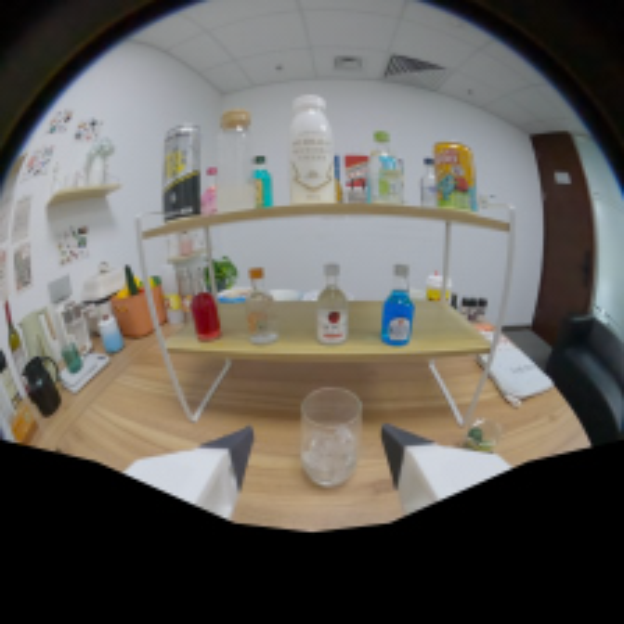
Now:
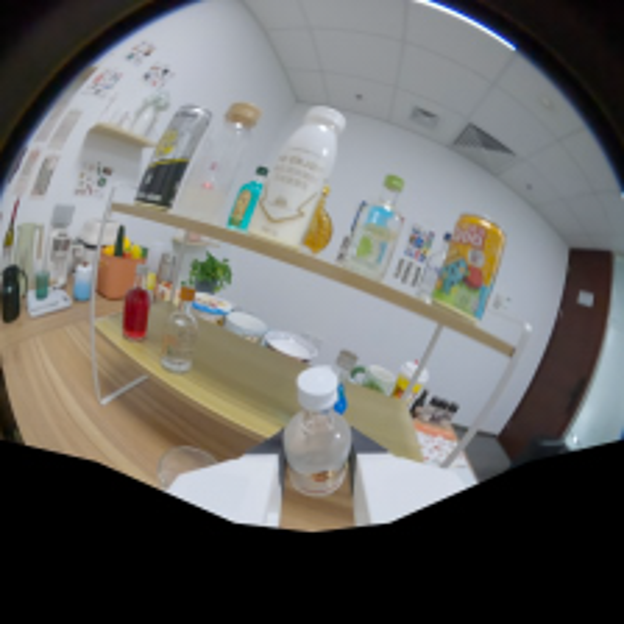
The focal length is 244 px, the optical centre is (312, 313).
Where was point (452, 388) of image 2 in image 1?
[473, 293]
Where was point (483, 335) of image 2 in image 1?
[483, 220]
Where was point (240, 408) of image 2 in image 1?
[335, 344]
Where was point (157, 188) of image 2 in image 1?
[183, 203]
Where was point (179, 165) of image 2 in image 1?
[194, 178]
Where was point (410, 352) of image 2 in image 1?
[423, 273]
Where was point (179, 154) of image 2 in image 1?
[190, 169]
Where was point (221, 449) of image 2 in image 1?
hidden
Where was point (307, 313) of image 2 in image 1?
[316, 274]
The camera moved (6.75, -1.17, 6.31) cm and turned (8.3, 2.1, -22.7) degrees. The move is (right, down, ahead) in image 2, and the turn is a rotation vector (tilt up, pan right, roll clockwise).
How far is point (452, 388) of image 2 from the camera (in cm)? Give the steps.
Same point in image 1: (473, 293)
Lens distortion: too large to triangulate
Depth by eye: about 200.3 cm
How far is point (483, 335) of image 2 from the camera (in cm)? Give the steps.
Same point in image 1: (483, 220)
Lens distortion: too large to triangulate
Depth by eye: about 16.0 cm
